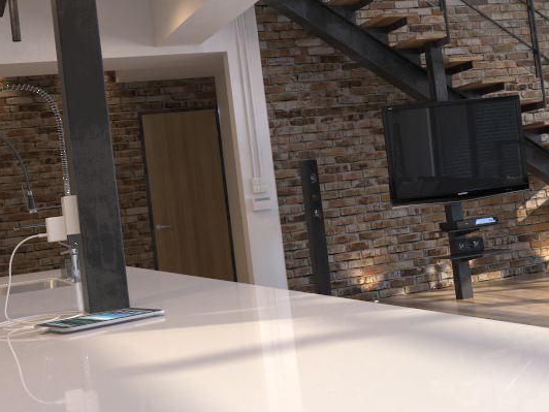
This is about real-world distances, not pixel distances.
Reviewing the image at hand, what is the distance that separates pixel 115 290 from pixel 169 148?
6.68m

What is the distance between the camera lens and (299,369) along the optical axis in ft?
3.99

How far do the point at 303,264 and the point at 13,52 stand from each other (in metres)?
2.79

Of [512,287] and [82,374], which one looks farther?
[512,287]

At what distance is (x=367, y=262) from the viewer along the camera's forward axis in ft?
25.1

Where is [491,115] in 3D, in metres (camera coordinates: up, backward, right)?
(0.70, -7.00, 1.68)

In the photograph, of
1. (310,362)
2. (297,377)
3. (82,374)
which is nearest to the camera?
(297,377)

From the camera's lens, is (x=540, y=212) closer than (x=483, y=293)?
No

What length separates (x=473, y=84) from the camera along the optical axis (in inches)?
282

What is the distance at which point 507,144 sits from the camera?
7.04m

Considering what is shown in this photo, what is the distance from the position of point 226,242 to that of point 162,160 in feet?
3.35

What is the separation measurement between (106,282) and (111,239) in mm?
108

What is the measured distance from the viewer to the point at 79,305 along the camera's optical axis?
2.56 meters

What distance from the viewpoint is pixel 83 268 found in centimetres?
231

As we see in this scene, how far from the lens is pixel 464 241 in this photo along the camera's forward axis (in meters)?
6.92

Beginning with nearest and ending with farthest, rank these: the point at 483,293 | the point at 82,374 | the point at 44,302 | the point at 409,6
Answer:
the point at 82,374, the point at 44,302, the point at 483,293, the point at 409,6

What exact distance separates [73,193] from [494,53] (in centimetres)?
647

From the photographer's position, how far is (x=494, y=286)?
298 inches

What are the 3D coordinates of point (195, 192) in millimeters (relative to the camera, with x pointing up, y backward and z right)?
(134, -8982, -771)

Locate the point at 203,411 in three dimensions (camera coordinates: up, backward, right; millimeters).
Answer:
(-228, -1035, -78)

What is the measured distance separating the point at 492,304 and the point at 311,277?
1559mm

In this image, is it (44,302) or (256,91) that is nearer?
(44,302)

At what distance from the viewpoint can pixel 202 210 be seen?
9.00 meters
